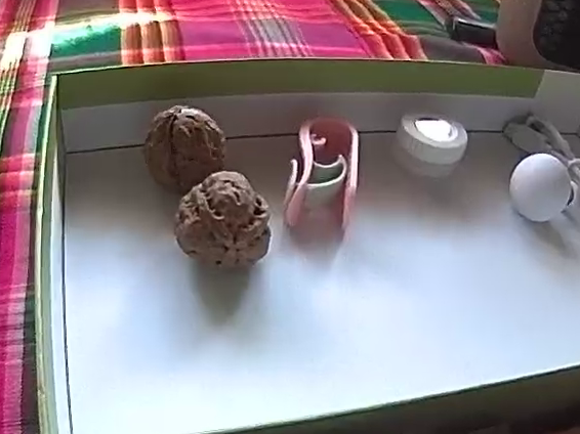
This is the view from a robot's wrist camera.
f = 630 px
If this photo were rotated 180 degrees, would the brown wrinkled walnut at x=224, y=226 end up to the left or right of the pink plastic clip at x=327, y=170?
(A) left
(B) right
B
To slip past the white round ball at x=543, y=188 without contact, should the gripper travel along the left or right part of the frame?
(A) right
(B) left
B
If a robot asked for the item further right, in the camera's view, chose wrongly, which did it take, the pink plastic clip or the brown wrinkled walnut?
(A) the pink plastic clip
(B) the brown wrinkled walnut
B
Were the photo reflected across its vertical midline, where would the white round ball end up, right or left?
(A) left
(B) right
A
